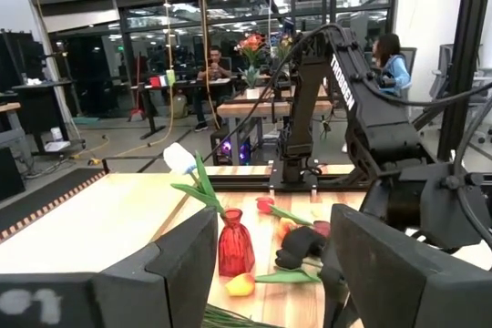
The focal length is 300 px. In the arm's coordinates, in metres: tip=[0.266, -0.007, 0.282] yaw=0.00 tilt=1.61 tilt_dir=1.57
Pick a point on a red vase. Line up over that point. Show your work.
Red vase: at (233, 246)
Where the gripper would land: below the picture
Offset right in the picture ≈ -0.046 m
Offset up in the picture ≈ 0.318 m
Picture right, in the arm's axes = (cos(yaw), sin(yaw)) = (cos(0.00), sin(0.00)) = (1.000, 0.000)
Picture up, in the arm's axes = (-sin(yaw), cos(yaw)) = (0.000, 1.000)
Move = offset right × picture right + offset up × picture up = -0.046 × (1.000, 0.000) + 0.318 × (0.000, 1.000) = (-0.046, 0.318) m
Target = tip + move = (0.266, -0.007) + (-0.046, 0.318) = (0.220, 0.311) m
Distance to move = √((-0.046)² + 0.318²) = 0.321 m
Lined up before the move (within 0.02 m)? 0.321 ≥ 0.02, so no
